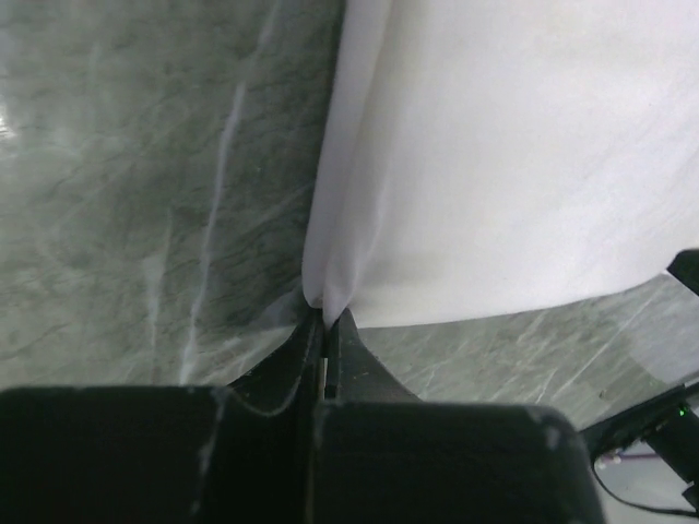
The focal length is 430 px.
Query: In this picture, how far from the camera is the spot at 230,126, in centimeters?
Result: 10.0
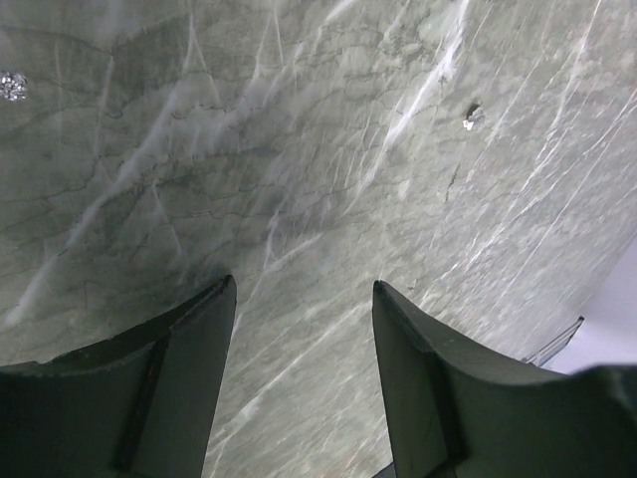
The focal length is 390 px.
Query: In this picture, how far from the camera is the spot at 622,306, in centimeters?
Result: 69.9
